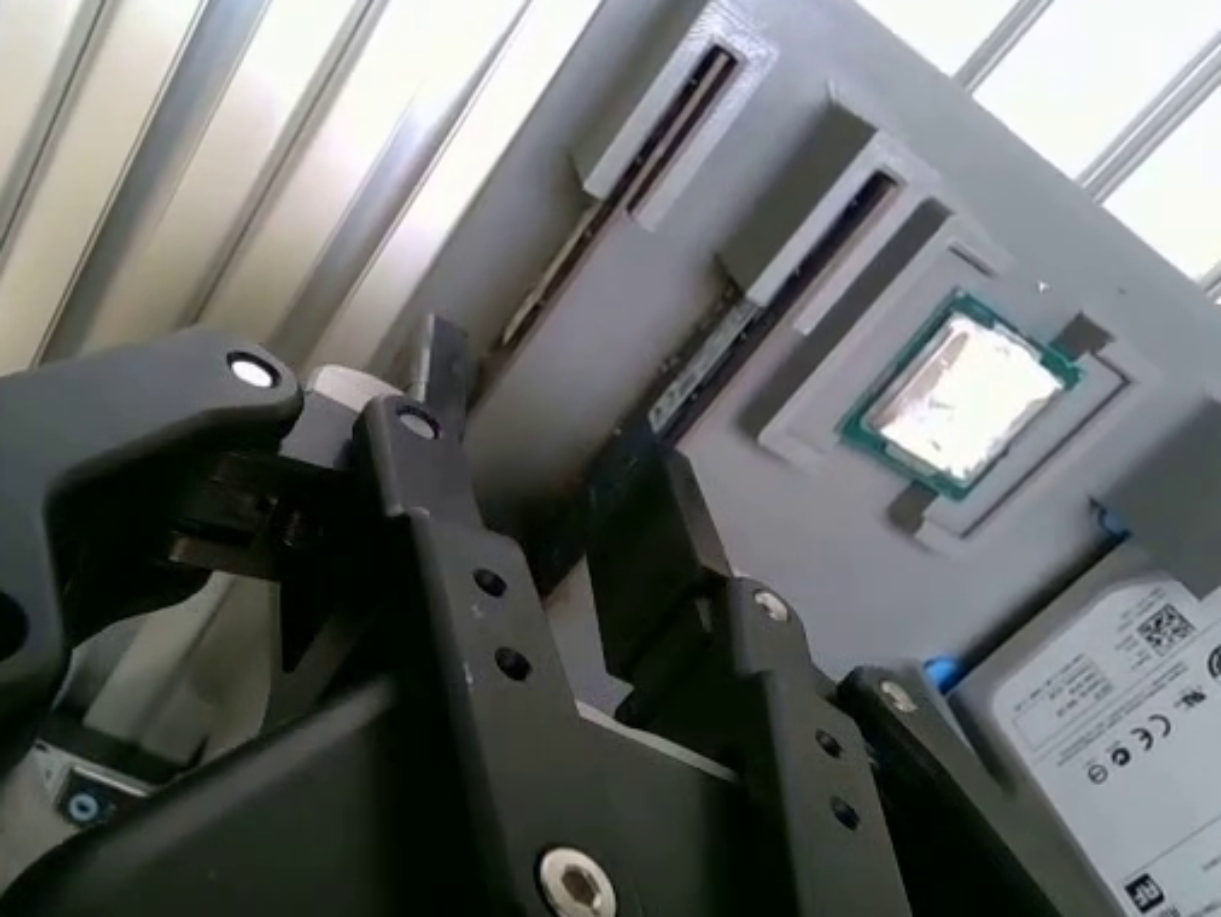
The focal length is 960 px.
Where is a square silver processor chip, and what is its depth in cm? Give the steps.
Location: (976, 384)
Opposite edges: (902, 458), (1022, 338)
Apparent size = sqrt((1022 - 902)^2 + (458 - 338)^2) = 170 px
True size: about 3.3 cm
Distance from the camera = focal length * true size / apparent size = 960 * 3.3 / 170 = 18.6 cm
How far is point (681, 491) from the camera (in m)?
0.15
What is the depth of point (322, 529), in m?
0.11
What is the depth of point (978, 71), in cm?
17.9
